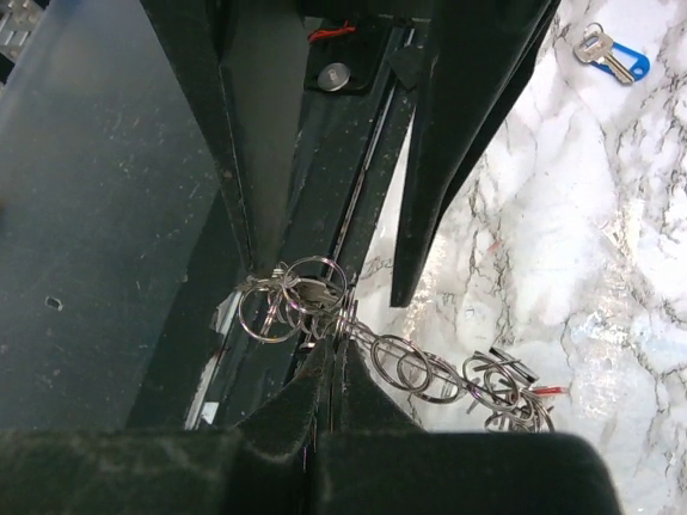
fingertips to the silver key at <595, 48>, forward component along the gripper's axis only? about 282 millimeters
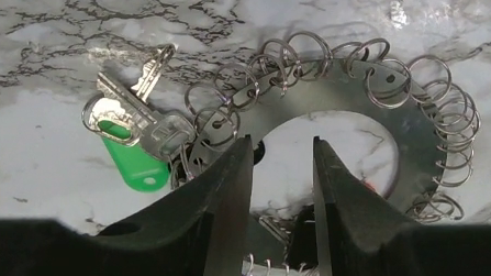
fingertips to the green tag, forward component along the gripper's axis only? about 25 millimeters
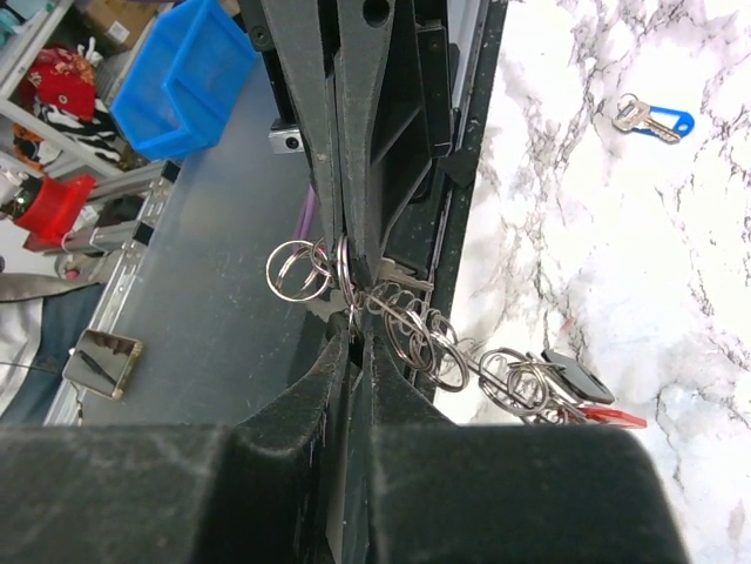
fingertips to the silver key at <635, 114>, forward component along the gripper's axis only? about 243 millimeters
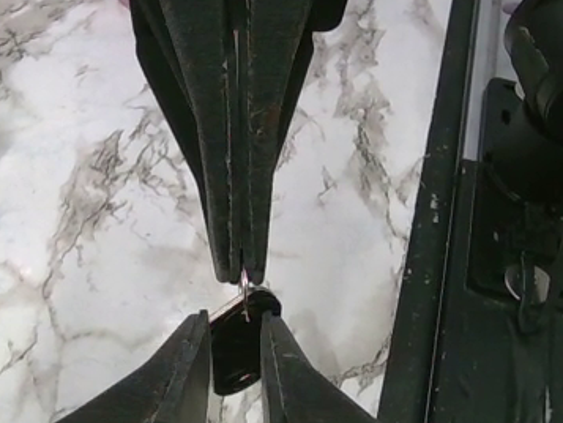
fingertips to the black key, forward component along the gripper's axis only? about 5 millimeters
